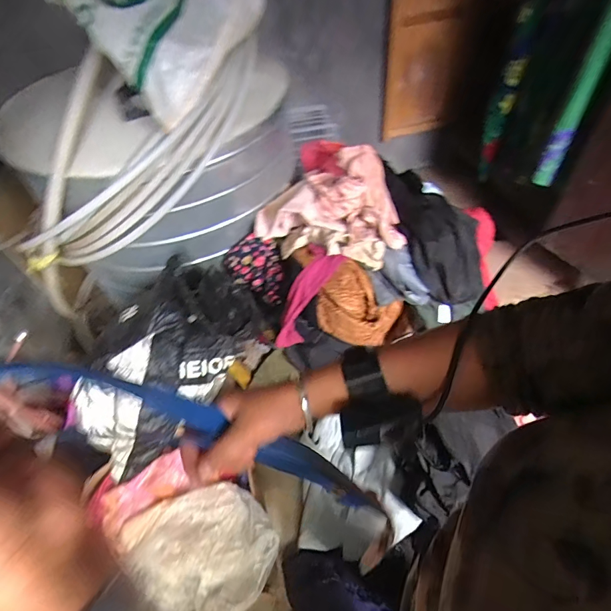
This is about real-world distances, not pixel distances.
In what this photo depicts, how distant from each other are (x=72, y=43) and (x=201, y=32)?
38.21 inches

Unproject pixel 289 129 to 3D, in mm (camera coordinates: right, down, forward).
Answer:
(-73, -789, 1713)

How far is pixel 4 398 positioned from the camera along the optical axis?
0.919 m

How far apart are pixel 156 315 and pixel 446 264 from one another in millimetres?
792

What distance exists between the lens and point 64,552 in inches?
7.45

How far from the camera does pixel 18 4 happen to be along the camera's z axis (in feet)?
4.680

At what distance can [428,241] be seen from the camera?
1.027 metres

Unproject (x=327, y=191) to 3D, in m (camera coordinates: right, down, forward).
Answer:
(0.066, -0.339, 1.133)

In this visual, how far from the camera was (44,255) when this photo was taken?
3.480 feet

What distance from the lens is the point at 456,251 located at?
1.053 meters

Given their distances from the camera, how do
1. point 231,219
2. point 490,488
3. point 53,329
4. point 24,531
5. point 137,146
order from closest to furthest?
point 24,531 → point 490,488 → point 137,146 → point 231,219 → point 53,329

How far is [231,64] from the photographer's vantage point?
1.054 m

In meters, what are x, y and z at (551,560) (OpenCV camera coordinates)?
(0.129, 0.133, 0.200)

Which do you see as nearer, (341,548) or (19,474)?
(19,474)

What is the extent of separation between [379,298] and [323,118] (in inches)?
49.32

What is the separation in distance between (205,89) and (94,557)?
1.005m

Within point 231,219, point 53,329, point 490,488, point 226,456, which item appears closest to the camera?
point 490,488

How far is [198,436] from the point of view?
33.2cm

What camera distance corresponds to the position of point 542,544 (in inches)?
8.14

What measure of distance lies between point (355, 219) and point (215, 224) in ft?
1.430

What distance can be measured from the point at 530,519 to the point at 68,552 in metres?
0.248

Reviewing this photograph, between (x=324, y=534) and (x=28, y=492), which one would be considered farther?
(x=324, y=534)

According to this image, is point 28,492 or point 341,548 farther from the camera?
point 341,548
